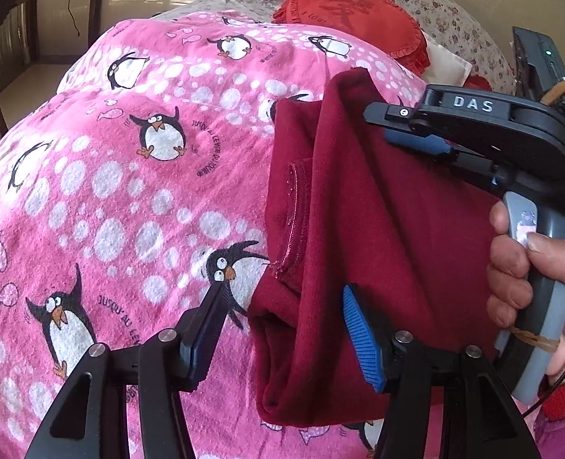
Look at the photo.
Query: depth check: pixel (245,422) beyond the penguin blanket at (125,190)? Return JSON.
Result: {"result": false}
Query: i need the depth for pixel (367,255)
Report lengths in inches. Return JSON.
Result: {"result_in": 5.0}
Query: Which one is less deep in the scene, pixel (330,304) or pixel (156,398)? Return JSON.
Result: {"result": "pixel (156,398)"}
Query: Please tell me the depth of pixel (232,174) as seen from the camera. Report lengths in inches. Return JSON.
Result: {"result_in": 6.4}
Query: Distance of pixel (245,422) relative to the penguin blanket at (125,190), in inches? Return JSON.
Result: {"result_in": 5.8}
